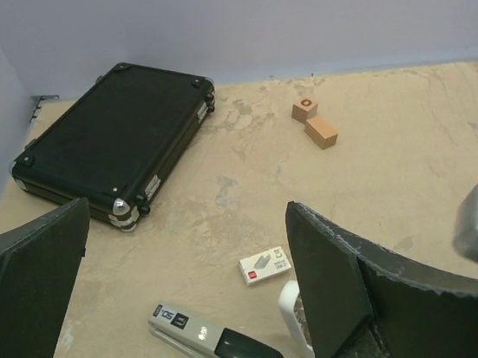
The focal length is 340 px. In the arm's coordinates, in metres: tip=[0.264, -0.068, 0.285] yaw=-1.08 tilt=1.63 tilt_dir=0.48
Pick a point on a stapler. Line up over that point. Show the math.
Stapler: at (199, 338)
Where the gripper would land: (219, 351)
Offset right in the image ≈ -0.020 m
Offset up in the image ≈ 0.013 m
Image right, in the arm's axes = (cos(yaw), sin(yaw)) = (cos(-1.08), sin(-1.08)) = (0.471, -0.882)
Image up, in the arm's axes = (-sin(yaw), cos(yaw)) = (0.882, 0.471)
Move = offset right × image right + offset up × image up = -0.020 × (0.471, -0.882) + 0.013 × (0.882, 0.471) = (0.002, 0.024) m
Goal = tip + move = (0.264, -0.068) + (0.002, 0.024) = (0.266, -0.044) m
Length of the move = √(0.002² + 0.024²) = 0.024 m
Lined up already (within 0.02 m)? 0.024 ≥ 0.02, so no
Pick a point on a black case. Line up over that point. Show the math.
Black case: at (108, 153)
Where the gripper would land: (219, 351)
Offset right in the image ≈ -0.148 m
Offset up in the image ≈ 0.250 m
Image right, in the arm's axes = (cos(yaw), sin(yaw)) = (cos(-1.08), sin(-1.08)) = (0.471, -0.882)
Image up, in the arm's axes = (-sin(yaw), cos(yaw)) = (0.882, 0.471)
Move = offset right × image right + offset up × image up = -0.148 × (0.471, -0.882) + 0.250 × (0.882, 0.471) = (0.151, 0.248) m
Goal = tip + move = (0.264, -0.068) + (0.151, 0.248) = (0.415, 0.180) m
Length of the move = √(0.151² + 0.248²) = 0.290 m
Lined up already (within 0.02 m)? 0.290 ≥ 0.02, so no
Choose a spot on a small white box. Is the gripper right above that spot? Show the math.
Small white box: at (268, 263)
Where the gripper would land: (219, 351)
Offset right in the image ≈ 0.059 m
Offset up in the image ≈ 0.099 m
Image right, in the arm's axes = (cos(yaw), sin(yaw)) = (cos(-1.08), sin(-1.08)) = (0.471, -0.882)
Image up, in the arm's axes = (-sin(yaw), cos(yaw)) = (0.882, 0.471)
Move = offset right × image right + offset up × image up = 0.059 × (0.471, -0.882) + 0.099 × (0.882, 0.471) = (0.115, -0.005) m
Goal = tip + move = (0.264, -0.068) + (0.115, -0.005) = (0.379, -0.073) m
Length of the move = √(0.115² + (-0.005)²) = 0.115 m
Lined up (within 0.02 m)? 0.115 ≥ 0.02, so no
